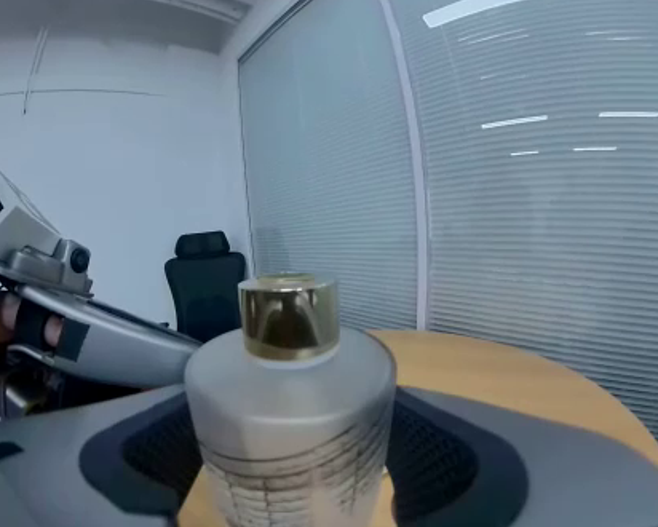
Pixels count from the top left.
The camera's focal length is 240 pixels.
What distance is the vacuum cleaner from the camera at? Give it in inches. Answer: I don't see the vacuum cleaner anywhere in the frame.
